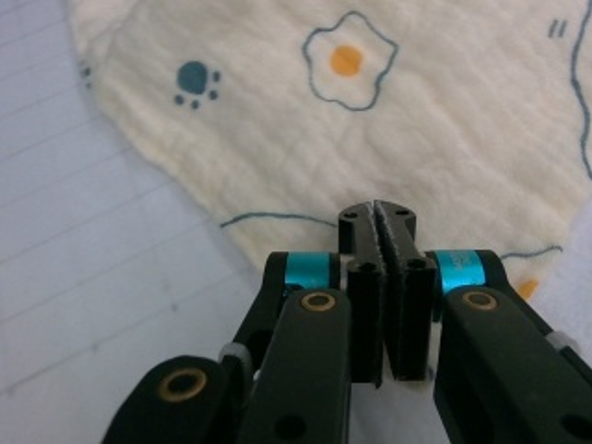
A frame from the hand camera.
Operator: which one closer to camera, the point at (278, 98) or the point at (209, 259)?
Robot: Measured from the camera, the closer of the point at (278, 98) and the point at (209, 259) is the point at (209, 259).
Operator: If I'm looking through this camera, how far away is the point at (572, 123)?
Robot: Seen from the camera, the point at (572, 123) lies at a depth of 4.6 inches.
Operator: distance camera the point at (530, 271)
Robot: From the viewpoint of this photo, the point at (530, 271) is 4.0 inches away.
